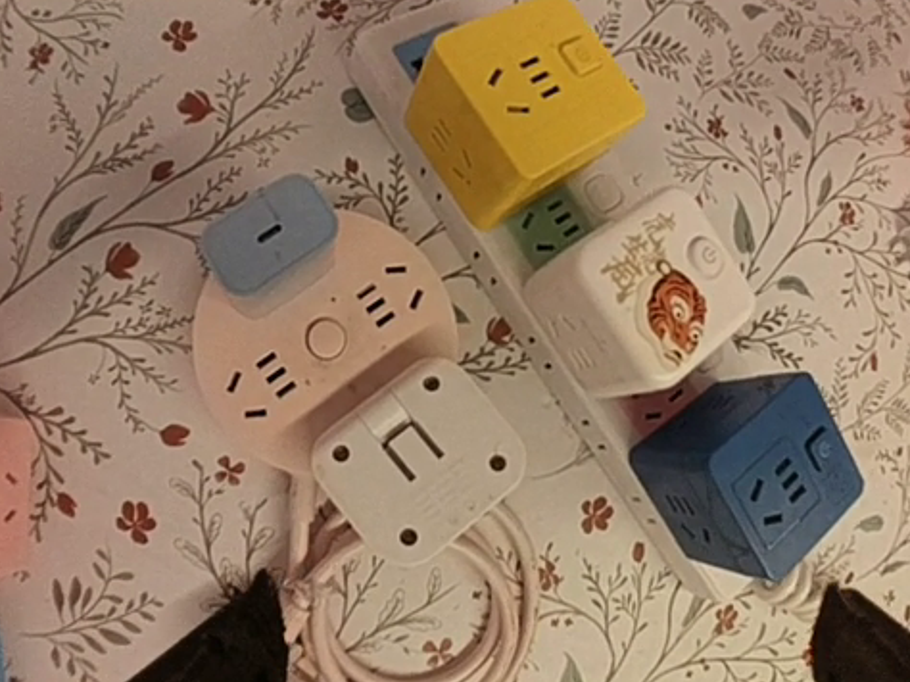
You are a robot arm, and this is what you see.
Prompt: I'd like to know the width of the white plug at (x=419, y=463). Use cm. Number only.
Response: 6.4

Prompt: What's the z-distance of the white power strip at (x=605, y=193) from the camera? Use cm. Number only.
Response: 28.1

Prompt: distance the blue cube at (x=751, y=473) and the white plug at (x=419, y=463)
Use cm. Number only.
Response: 11.4

Prompt: Tell me how far into the scene the blue cube at (x=751, y=473) sits, measured from the camera. Use cm. Number only.
Response: 21.4

